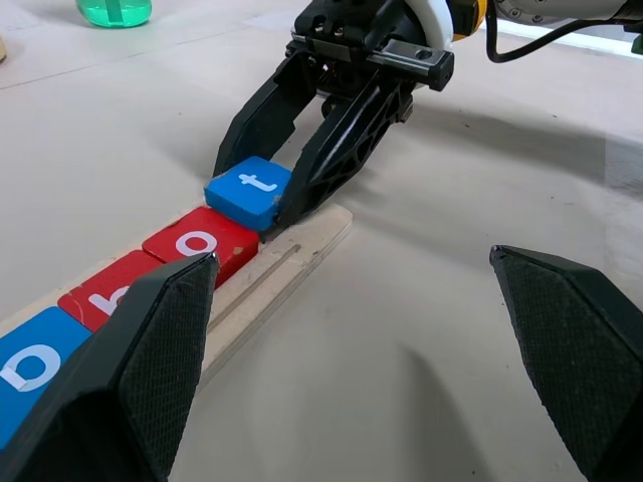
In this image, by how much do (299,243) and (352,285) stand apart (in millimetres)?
29

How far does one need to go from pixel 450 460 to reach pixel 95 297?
4.63 inches

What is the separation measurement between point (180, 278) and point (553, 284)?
0.244ft

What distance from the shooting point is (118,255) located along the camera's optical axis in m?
0.144

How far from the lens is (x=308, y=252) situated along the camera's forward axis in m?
0.164

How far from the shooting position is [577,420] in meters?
0.070

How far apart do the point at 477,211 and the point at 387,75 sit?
8.0cm

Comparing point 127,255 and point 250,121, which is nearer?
point 127,255

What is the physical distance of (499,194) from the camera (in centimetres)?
21.3

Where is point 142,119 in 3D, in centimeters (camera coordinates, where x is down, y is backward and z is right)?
(-7.7, -24.7, -11.4)

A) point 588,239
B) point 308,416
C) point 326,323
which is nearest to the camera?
point 308,416

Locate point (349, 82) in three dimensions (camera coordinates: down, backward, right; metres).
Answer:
(-0.076, -0.190, 0.012)

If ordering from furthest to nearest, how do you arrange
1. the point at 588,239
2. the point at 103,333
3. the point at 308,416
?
the point at 588,239
the point at 308,416
the point at 103,333

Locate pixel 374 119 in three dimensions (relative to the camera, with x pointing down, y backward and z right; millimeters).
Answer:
(-54, -176, 22)

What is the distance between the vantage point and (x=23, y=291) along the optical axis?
0.455ft

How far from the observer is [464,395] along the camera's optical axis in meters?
0.121

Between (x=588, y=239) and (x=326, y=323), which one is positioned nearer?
(x=326, y=323)

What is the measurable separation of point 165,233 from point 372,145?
10.2cm

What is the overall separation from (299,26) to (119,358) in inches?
6.93

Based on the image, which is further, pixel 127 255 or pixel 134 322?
pixel 127 255

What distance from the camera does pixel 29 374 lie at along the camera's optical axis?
0.107 metres

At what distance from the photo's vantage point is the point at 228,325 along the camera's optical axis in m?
0.133

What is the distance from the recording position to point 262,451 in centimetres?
10.4
